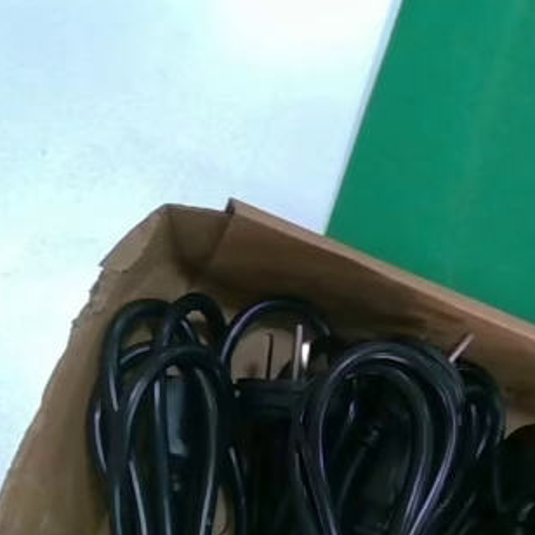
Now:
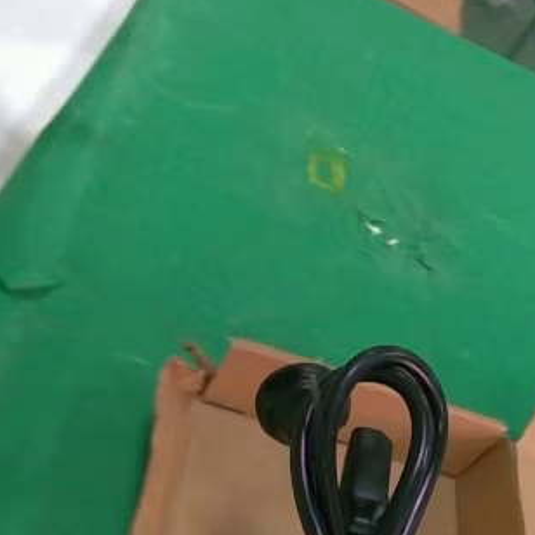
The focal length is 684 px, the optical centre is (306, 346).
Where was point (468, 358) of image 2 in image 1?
out of view
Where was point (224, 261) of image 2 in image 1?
out of view
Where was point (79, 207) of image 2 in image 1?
out of view
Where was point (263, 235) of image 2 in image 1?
out of view
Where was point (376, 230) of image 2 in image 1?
out of view
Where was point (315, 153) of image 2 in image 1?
out of view
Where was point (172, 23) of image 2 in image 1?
out of view
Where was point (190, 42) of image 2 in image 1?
out of view
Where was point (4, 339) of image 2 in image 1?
out of view
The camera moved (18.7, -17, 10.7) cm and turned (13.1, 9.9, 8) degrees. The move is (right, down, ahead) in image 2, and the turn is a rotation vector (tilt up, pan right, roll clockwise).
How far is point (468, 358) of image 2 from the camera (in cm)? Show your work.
Same point in image 1: out of view, so can't triangulate
Depth by eye ≈ 49.8 cm
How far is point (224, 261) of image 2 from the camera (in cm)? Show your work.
Same point in image 1: out of view, so can't triangulate
Depth by eye ≈ 44.9 cm
